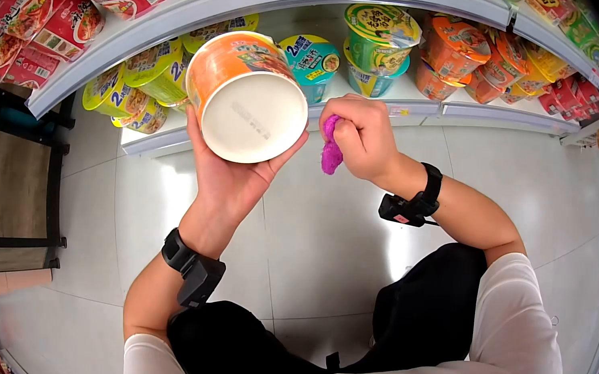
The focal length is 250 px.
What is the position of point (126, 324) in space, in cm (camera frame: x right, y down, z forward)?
(-23.4, 18.6, 23.5)

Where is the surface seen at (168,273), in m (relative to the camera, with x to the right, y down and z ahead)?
(-0.158, 0.103, 0.254)

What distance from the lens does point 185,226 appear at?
0.258 meters

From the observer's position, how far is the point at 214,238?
0.258 meters

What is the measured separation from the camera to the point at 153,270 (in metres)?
0.258

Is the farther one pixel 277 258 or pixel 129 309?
pixel 277 258

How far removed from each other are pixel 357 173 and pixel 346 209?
40.0 centimetres

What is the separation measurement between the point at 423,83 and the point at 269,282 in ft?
2.155

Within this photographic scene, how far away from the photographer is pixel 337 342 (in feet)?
1.987

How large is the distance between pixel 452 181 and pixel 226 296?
0.680 metres

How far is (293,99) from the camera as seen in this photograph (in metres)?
0.235

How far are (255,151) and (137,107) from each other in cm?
39.0

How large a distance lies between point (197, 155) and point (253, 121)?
0.238ft

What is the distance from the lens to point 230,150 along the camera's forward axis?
0.253 meters

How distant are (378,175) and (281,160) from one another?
0.365ft

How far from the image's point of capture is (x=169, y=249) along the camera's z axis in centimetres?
24.9

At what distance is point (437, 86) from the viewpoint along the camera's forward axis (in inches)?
18.30

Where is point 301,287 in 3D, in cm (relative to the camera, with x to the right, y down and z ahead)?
(0.8, 27.3, 63.4)

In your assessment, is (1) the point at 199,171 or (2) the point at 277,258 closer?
(1) the point at 199,171

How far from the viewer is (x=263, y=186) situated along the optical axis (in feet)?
0.929
